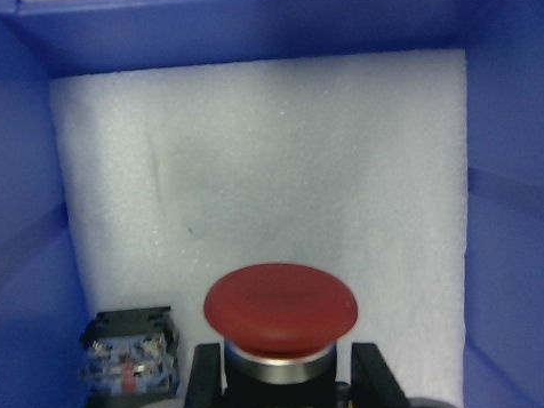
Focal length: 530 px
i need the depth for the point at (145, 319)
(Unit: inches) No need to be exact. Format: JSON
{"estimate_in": 8}

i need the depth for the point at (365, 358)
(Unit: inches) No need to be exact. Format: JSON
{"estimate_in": 6}

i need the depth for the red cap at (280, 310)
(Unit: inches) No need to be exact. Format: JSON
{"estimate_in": 6}

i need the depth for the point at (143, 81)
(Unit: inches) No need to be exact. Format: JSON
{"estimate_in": 8}

